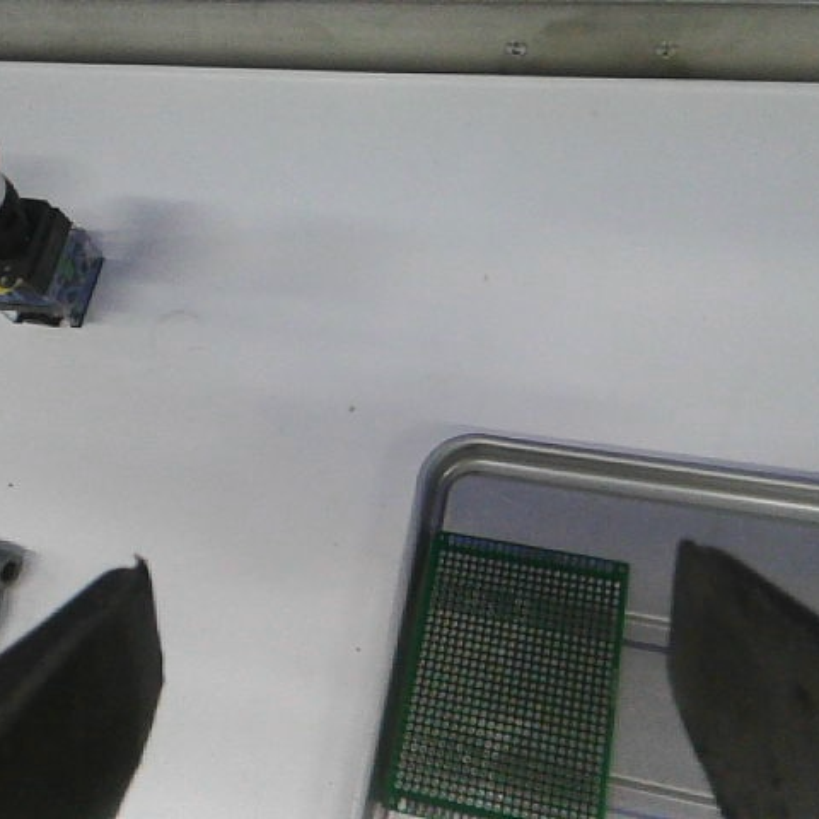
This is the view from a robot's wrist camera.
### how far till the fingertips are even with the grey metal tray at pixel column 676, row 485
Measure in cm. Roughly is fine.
13

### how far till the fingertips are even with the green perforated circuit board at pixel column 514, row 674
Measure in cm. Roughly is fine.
10

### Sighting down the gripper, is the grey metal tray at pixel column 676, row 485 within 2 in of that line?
No

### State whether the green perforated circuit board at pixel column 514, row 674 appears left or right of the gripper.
right

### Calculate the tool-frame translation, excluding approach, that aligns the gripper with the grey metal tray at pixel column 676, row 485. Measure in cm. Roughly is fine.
right 8, down 5

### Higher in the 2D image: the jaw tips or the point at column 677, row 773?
The jaw tips

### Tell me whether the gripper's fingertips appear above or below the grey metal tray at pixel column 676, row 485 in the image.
Below

